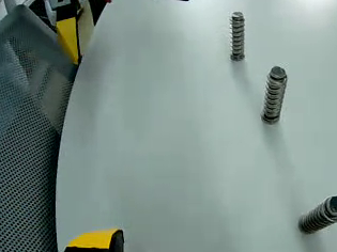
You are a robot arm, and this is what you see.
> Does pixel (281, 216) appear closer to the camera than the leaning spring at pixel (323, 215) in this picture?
No
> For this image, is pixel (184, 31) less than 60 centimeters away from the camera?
Yes
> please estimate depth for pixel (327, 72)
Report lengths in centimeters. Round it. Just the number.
21
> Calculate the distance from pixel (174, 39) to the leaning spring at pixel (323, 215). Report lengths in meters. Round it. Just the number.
0.28
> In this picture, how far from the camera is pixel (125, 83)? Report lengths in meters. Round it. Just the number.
0.27
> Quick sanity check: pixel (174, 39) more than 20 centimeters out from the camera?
Yes
